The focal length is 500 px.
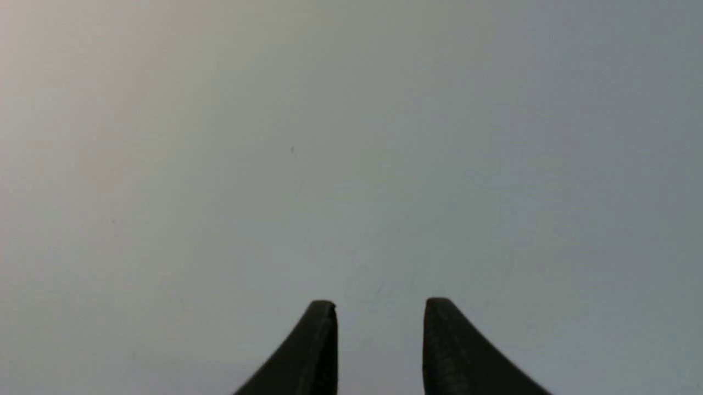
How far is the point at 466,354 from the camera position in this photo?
0.287ft

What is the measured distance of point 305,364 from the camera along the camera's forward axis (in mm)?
85

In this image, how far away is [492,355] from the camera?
0.09m
